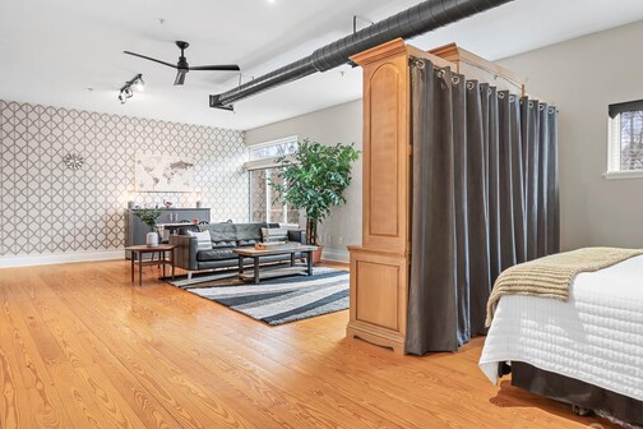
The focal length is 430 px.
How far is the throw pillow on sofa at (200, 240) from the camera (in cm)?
622.7
